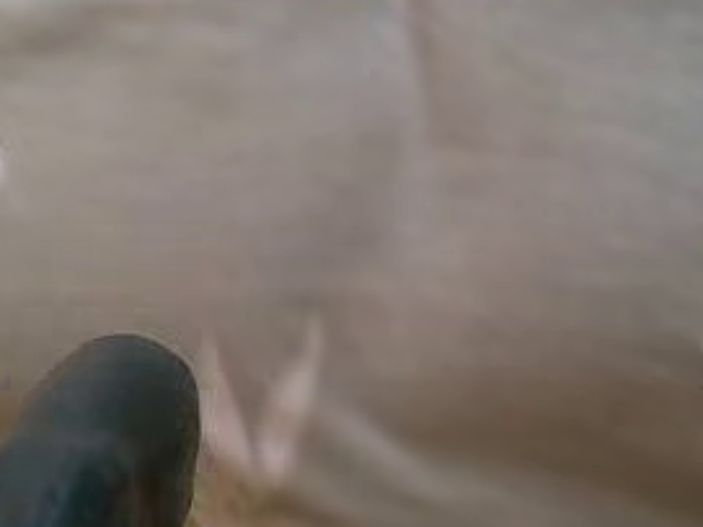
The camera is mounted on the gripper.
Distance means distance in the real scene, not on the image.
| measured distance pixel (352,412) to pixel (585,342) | 0.061 m. |
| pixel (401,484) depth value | 0.262 m. |
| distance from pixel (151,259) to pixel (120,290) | 0.011 m. |
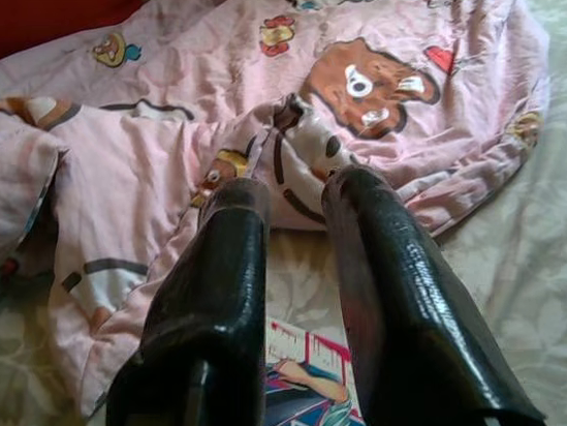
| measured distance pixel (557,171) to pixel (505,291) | 0.203 m. |
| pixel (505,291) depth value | 0.405 m. |
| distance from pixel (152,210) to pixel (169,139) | 0.098 m. |
